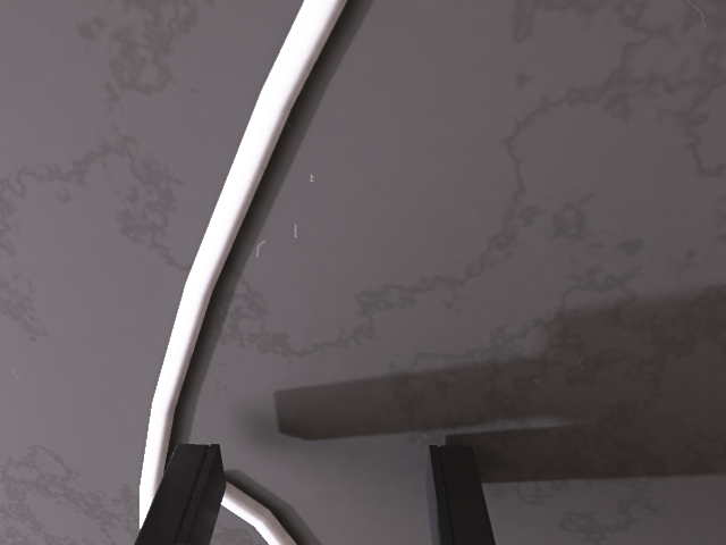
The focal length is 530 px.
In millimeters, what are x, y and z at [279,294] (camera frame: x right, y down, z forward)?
(-19, 5, 121)

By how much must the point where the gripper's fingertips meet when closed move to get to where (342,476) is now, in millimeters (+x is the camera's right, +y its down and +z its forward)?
(4, 7, 12)

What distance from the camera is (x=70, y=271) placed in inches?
5.16

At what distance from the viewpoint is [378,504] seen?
148 millimetres

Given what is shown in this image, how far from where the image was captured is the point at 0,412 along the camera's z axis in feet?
0.538

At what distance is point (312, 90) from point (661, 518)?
12.8 cm

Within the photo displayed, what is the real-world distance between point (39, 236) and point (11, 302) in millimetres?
25

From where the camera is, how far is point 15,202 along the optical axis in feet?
0.409

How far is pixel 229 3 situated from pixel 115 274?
69mm

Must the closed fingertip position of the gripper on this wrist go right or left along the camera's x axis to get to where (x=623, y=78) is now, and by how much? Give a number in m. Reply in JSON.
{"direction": "right", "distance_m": 0.052}

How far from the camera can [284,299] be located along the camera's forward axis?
12.2 centimetres

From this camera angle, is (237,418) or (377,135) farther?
(237,418)

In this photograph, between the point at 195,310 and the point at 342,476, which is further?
the point at 342,476

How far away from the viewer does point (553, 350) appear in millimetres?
113

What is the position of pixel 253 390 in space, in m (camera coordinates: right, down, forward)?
(-0.028, 0.030, 0.137)

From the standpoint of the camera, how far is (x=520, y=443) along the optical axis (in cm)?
12.7

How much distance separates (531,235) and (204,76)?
2.73 inches

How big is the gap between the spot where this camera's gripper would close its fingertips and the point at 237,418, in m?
0.028

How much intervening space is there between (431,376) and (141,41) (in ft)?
0.301

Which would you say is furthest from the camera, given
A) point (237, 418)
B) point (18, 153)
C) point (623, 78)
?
point (237, 418)

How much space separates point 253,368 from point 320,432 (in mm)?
25

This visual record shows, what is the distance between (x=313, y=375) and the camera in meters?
0.131

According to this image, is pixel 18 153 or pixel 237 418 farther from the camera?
pixel 237 418

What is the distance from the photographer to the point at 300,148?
0.341 feet

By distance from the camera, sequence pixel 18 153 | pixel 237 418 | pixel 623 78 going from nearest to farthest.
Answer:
pixel 623 78
pixel 18 153
pixel 237 418

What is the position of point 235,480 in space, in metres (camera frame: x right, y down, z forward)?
(-0.037, 0.061, 0.156)
